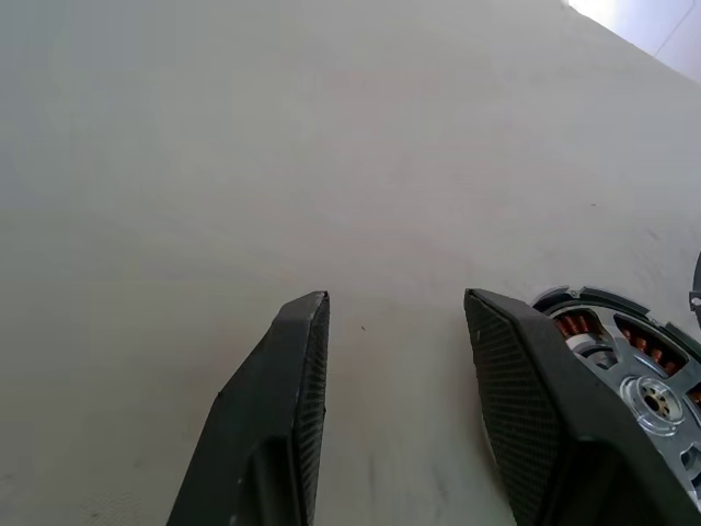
the point at (592, 297) camera depth (meters) ... 0.153
the point at (659, 341) or the point at (443, 481) nearer camera ... point at (443, 481)
camera range to the point at (665, 353) (meters) ... 0.137
sensor-to-point at (523, 321) distance (meters) ... 0.074
the point at (491, 323) camera distance (meters) ... 0.083
depth to the point at (310, 327) (meters) ... 0.077
measured distance the point at (491, 323) to the point at (659, 341) (meters) ... 0.092
distance between the point at (665, 353) and the point at (592, 297) (meters) ... 0.028
